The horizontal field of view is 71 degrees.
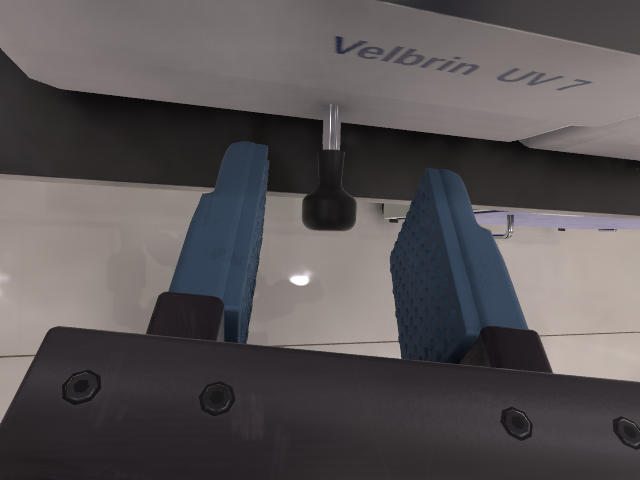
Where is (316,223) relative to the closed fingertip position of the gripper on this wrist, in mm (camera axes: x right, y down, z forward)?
(-6, 4, 8)

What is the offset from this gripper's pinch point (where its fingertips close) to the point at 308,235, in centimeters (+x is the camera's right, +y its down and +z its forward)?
(-3.1, -0.1, 88.6)

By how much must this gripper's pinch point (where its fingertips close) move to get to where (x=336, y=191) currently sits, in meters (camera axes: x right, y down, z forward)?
(0.001, -0.006, 0.010)

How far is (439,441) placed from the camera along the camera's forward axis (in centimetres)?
6.1

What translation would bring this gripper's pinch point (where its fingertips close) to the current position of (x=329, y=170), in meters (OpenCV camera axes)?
(-0.002, -0.013, 0.012)

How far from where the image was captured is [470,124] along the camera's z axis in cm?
16.2

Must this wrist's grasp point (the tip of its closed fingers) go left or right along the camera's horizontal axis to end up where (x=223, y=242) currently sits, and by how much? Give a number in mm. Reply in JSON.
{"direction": "left", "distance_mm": 24}

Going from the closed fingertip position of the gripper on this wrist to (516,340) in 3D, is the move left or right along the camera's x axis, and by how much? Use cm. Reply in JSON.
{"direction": "right", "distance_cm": 3.1}

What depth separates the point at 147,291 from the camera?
916 mm

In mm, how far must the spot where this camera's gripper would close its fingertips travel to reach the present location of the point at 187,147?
74

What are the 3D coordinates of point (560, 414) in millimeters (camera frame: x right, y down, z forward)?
(36, 26, 67)

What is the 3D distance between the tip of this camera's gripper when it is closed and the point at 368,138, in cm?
7.4

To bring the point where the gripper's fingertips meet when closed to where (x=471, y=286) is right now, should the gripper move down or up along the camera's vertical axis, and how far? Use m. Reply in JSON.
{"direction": "down", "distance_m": 0.019}

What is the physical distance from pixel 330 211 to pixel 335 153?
0.020 metres

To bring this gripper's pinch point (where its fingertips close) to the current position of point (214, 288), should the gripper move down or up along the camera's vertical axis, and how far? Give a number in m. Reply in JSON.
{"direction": "down", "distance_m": 0.018}

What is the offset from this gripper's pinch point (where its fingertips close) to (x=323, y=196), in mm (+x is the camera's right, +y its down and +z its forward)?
(-4, -4, 8)

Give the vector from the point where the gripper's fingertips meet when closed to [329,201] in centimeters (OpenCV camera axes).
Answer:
(-0.2, -0.2, 0.7)

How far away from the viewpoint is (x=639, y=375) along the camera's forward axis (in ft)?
4.342
